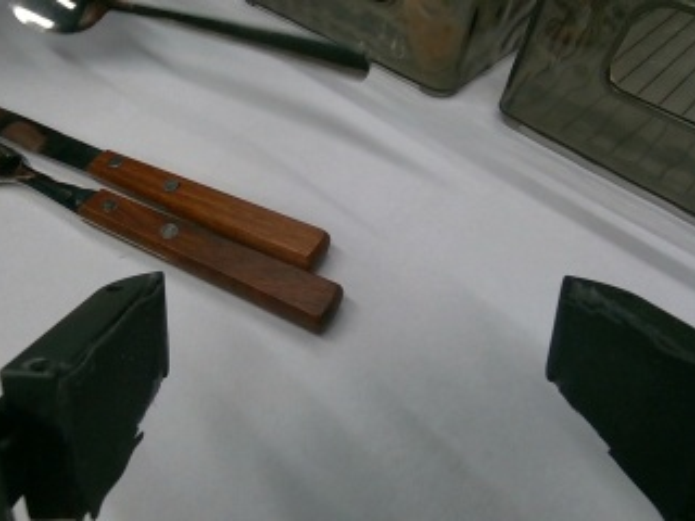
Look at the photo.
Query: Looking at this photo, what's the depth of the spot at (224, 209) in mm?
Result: 159 millimetres
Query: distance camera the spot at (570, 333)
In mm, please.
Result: 89 millimetres
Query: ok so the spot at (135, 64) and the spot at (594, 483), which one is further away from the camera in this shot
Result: the spot at (135, 64)
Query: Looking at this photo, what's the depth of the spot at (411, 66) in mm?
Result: 221 millimetres
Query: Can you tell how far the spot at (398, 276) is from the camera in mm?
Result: 160 millimetres
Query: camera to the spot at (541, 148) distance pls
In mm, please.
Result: 204 millimetres
